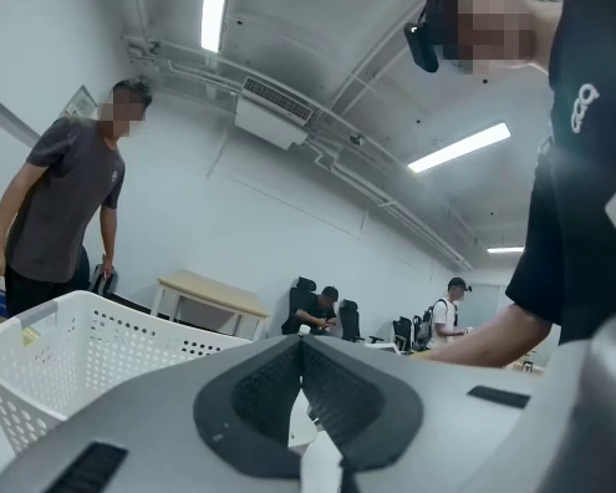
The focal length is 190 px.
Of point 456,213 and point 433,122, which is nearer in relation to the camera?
point 433,122

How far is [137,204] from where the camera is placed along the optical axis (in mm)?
1878

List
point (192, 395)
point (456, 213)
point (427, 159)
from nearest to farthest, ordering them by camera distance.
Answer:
point (192, 395) → point (427, 159) → point (456, 213)

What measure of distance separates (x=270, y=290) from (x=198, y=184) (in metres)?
1.800

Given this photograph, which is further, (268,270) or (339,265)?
(339,265)

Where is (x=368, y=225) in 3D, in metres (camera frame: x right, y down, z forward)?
(1.144, -0.384, 3.442)

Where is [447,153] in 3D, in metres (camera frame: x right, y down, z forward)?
(1.541, -1.008, 1.694)

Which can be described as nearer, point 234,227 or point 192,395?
point 192,395

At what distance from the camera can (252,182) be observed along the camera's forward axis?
2567 mm

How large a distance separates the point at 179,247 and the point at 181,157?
4.161 feet

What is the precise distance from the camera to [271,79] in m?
1.612

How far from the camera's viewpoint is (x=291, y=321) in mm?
2283

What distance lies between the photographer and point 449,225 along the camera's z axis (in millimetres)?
4174

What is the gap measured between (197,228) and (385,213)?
3373 millimetres

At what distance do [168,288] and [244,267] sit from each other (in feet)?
4.065

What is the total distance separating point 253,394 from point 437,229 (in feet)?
16.458

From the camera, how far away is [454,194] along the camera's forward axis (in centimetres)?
335.4

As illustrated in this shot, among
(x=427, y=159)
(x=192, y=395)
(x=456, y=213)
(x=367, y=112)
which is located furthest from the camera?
(x=456, y=213)

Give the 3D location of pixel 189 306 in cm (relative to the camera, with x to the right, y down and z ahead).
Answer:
(-153.8, 80.0, 212.7)

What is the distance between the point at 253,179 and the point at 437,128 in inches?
111.31

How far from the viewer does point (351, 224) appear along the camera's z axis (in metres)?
3.267

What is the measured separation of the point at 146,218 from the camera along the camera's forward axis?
1.931 m

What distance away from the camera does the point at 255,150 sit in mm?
2610
